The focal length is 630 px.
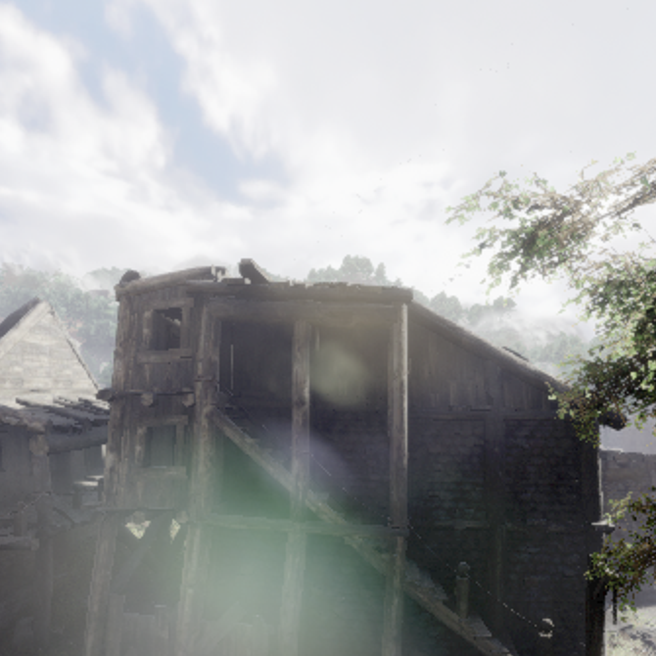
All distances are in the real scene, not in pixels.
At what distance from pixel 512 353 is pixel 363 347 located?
3.94 metres

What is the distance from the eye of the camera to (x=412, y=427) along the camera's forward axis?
54.0ft

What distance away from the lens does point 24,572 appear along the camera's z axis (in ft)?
59.7

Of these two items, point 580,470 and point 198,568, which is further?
point 580,470

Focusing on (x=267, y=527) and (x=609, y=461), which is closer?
(x=267, y=527)

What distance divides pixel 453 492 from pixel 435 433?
160cm

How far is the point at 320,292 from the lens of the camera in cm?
1477

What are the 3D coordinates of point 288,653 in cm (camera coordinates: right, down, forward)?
(-89, 743, 1337)

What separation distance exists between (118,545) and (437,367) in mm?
12096

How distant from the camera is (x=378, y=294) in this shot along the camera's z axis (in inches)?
578

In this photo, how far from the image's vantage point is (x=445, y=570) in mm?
15664

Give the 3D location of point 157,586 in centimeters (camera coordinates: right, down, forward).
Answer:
(-530, 807, 1846)

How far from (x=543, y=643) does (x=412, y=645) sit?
357 cm

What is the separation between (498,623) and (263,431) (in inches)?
309

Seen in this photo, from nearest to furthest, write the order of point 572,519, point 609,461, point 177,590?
point 572,519 < point 177,590 < point 609,461

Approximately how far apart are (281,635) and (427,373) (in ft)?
24.9

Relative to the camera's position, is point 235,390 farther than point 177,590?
No

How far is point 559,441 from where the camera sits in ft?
53.0

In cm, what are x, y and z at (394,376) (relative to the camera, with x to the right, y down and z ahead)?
(154, 121, 1452)

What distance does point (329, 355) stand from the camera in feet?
55.5

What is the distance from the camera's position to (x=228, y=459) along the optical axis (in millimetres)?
16557

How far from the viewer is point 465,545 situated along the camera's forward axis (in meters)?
15.7

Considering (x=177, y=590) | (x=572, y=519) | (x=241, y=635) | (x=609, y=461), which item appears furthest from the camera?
(x=609, y=461)
